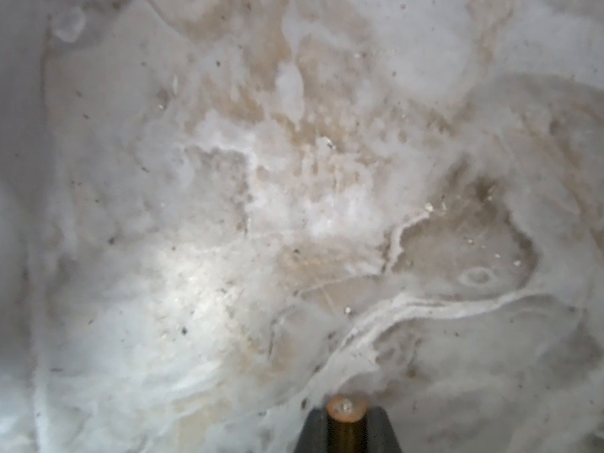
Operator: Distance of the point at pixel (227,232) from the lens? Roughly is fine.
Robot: about 96 millimeters
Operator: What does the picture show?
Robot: A pale, marble-like surface with brown stains and whitish streaks, with a dark gripper-like part holding a brown, round-ended piece at the bottom edge.
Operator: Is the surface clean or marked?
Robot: It is marked with brown stains and small dark specks.
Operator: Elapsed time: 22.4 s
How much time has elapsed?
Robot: 22.4 seconds have elapsed.
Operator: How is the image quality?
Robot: Slightly soft, with a bright glare patch.
